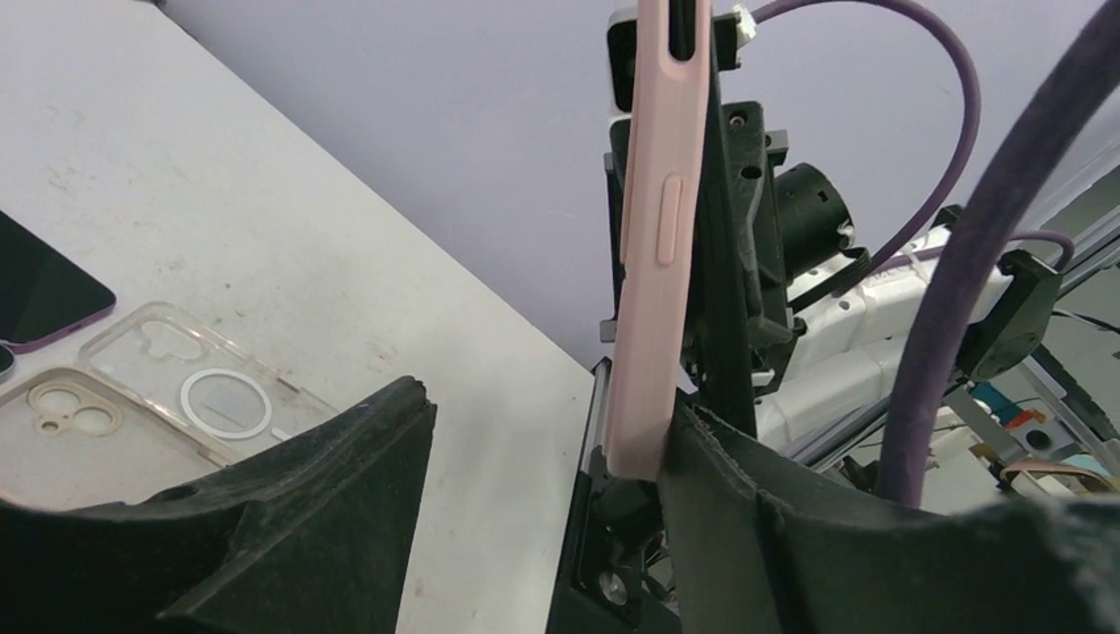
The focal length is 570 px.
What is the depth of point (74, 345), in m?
0.32
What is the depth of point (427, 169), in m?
0.75
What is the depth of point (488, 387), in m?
0.58
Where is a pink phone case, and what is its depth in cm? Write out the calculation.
Location: (670, 79)
Edge pixels: (639, 479), (672, 57)
Size in the image = sqrt((672 - 639)^2 + (479 - 57)^2) = 423 px
Actual size ≈ 8.9 cm
Distance = focal length * actual size / size in the image = 570 * 8.9 / 423 = 12.0 cm
